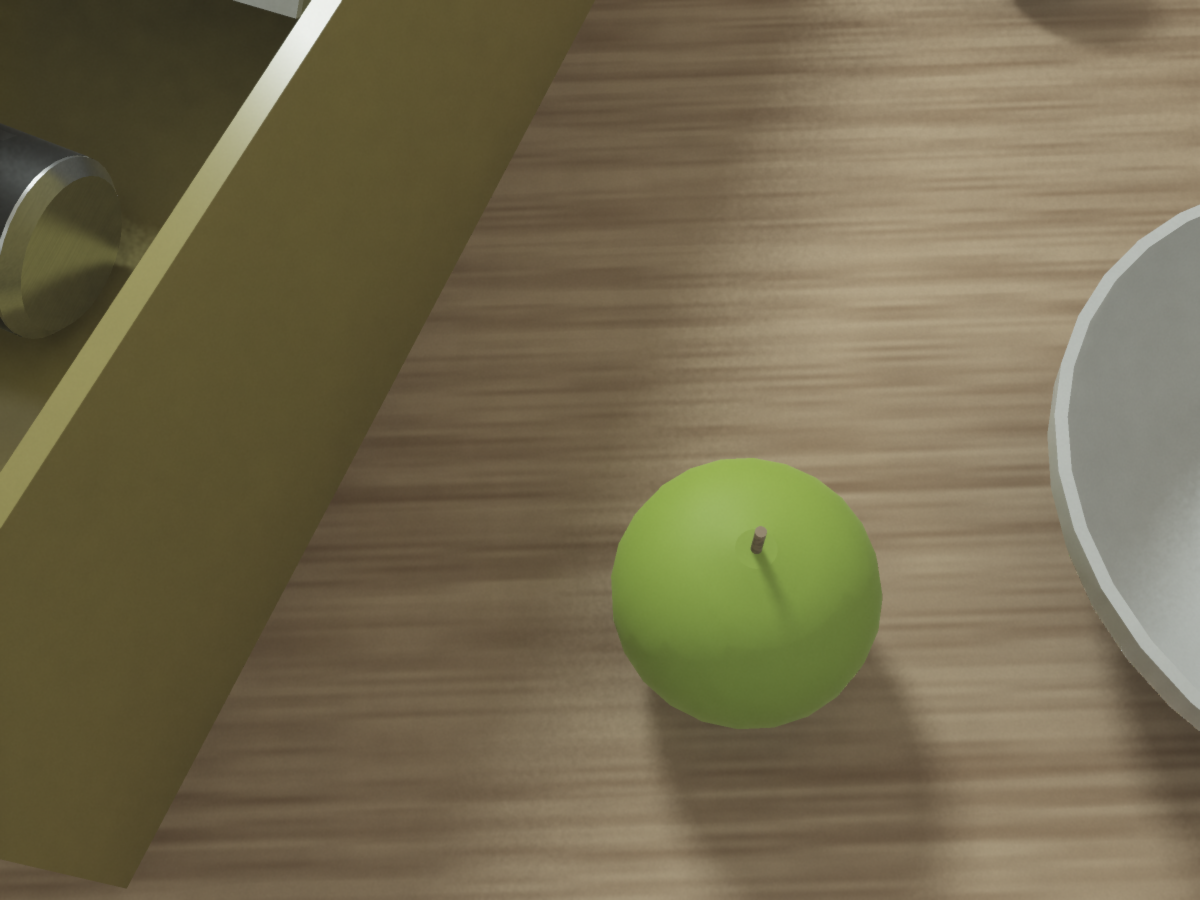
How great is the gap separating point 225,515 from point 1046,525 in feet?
0.692

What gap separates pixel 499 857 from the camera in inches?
11.22

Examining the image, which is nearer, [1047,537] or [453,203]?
[1047,537]

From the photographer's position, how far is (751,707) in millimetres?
259

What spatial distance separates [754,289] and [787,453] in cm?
5.4

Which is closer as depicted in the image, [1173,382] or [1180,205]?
[1173,382]

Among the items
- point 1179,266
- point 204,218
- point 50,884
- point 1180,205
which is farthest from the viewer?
point 1180,205

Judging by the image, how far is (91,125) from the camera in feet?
1.249

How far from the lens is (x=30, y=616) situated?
211 mm

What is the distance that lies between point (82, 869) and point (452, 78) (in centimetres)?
21.0

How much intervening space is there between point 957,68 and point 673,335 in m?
0.138

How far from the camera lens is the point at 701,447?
330 mm

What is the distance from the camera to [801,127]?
1.237ft

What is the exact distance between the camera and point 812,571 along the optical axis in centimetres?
25.4

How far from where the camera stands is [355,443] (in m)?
0.329

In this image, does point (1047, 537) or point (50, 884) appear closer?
point (50, 884)

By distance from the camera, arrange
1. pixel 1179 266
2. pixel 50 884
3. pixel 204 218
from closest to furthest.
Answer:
pixel 204 218, pixel 50 884, pixel 1179 266

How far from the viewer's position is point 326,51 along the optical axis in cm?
24.4

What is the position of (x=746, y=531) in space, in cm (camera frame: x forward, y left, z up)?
(25.7, -3.2, -1.8)

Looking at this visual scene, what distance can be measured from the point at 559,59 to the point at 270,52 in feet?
0.315

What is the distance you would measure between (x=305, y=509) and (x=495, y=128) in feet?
0.417

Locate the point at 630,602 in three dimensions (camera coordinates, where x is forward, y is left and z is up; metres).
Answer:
(0.266, -0.007, -0.034)

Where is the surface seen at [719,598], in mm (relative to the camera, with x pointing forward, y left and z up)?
(252, -25, -32)
